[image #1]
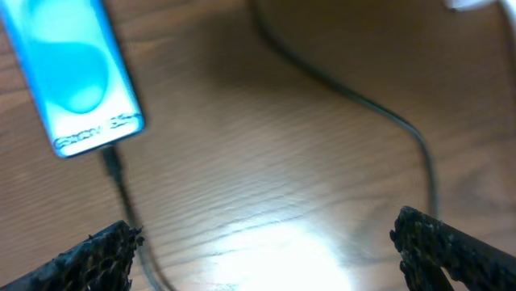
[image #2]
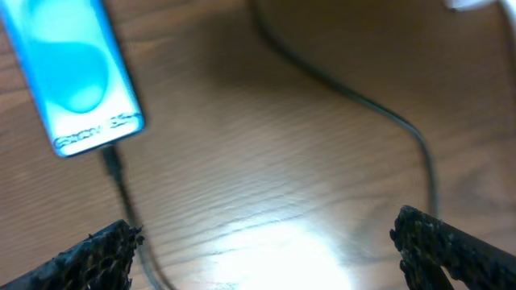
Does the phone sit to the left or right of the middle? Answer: left
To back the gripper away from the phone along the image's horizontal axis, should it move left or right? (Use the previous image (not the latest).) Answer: right
